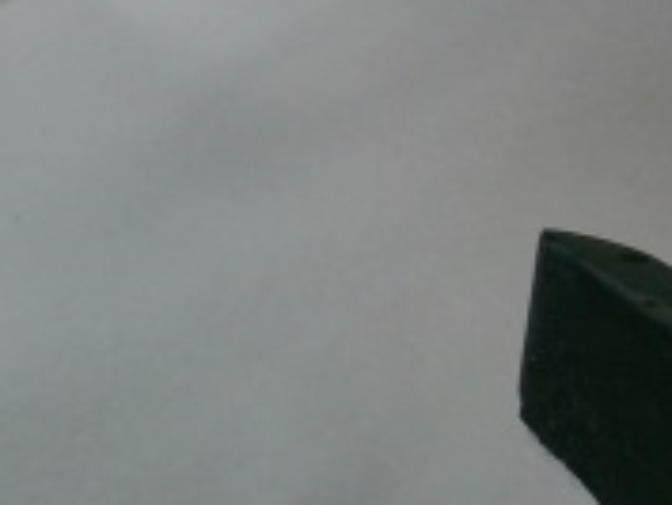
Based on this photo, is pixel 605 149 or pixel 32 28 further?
pixel 32 28

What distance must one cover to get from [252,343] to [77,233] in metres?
0.054

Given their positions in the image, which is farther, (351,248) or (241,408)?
(351,248)

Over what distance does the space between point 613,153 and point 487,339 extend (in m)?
0.071

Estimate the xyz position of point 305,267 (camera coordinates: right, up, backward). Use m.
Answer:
(-0.008, -0.003, -0.193)

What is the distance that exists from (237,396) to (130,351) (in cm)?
2.6

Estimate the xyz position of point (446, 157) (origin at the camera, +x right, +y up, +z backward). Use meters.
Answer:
(0.027, 0.025, -0.221)

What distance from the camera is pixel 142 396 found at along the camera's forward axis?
0.548ft

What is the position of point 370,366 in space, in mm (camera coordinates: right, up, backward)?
(6, -24, -177)

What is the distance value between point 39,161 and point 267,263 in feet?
0.233

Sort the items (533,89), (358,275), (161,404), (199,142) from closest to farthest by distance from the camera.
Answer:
1. (161,404)
2. (358,275)
3. (199,142)
4. (533,89)

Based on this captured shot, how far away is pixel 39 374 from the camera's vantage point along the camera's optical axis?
168 millimetres

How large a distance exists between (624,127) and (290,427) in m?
0.127

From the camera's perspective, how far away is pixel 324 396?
17.1cm

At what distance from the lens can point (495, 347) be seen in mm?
182

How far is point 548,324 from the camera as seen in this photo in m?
0.101

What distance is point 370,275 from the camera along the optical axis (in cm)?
19.3

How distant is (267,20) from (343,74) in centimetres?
3.6

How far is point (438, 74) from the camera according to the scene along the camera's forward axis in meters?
0.245

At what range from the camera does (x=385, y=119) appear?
230 millimetres

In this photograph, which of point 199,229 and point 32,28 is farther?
point 32,28

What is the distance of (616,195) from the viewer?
0.708 feet

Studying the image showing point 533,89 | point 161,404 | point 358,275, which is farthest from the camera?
point 533,89
